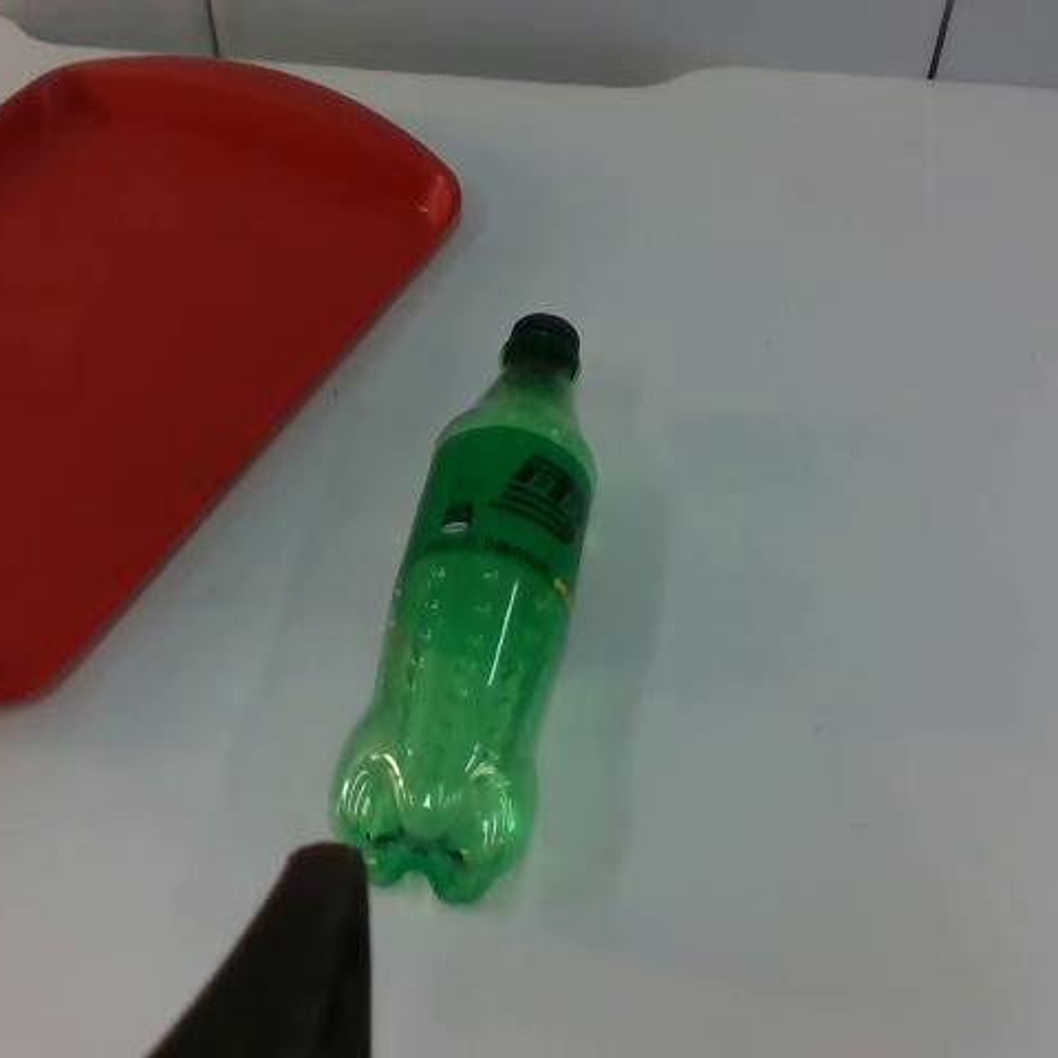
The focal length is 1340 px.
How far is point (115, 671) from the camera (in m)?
0.49
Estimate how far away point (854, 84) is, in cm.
71.0
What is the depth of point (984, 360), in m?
0.57
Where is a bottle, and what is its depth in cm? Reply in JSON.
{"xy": [435, 781], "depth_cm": 40.0}
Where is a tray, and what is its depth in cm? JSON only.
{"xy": [9, 380], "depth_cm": 58.5}
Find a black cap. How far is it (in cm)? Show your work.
Location: (543, 340)
Endpoints: (510, 336), (579, 349)
Apparent size = sqrt((579 - 510)^2 + (349 - 336)^2) = 70 px
Actual size ≈ 2.8 cm
Distance from the camera = focal length * actual size / apparent size = 1340 * 2.8 / 70 = 53.6 cm
